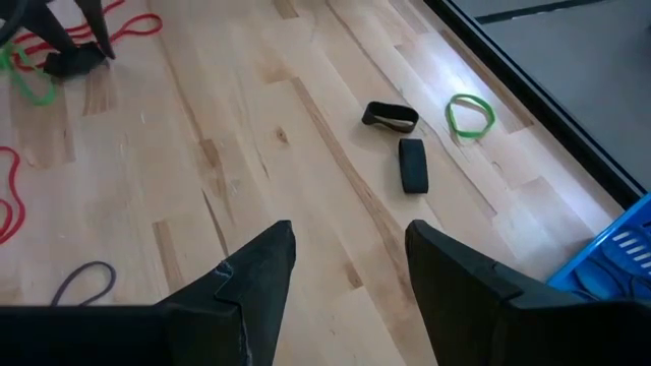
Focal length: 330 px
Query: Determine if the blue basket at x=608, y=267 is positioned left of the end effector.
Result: No.
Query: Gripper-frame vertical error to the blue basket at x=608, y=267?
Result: Down by 0.114 m.
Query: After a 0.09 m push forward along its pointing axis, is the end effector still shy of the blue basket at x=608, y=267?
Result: Yes.
